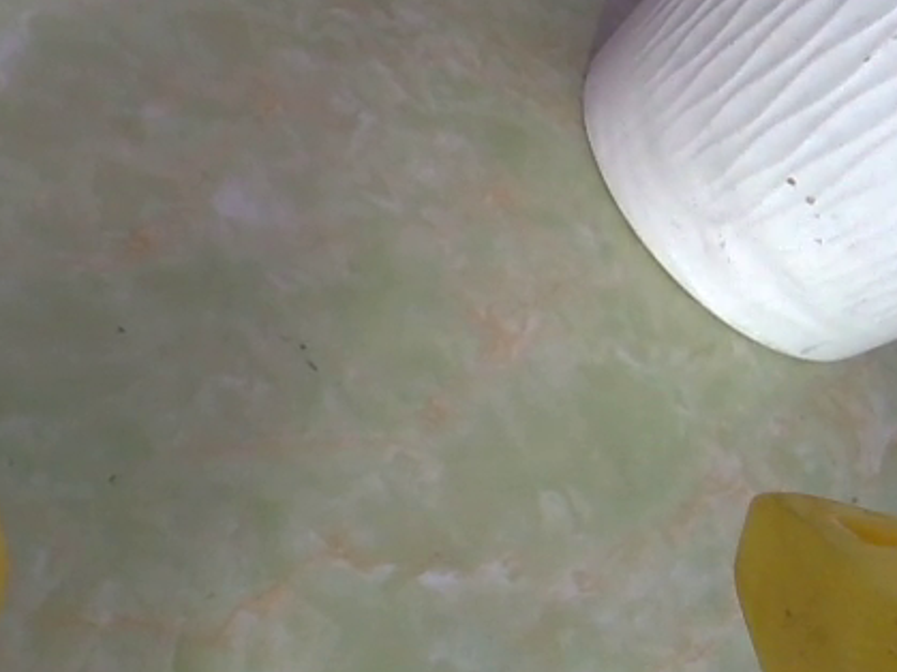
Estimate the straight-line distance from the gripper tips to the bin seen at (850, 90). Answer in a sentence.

It's 0.288 meters.

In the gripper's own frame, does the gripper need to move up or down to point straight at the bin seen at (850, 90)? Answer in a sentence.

It's down in the gripper's frame.

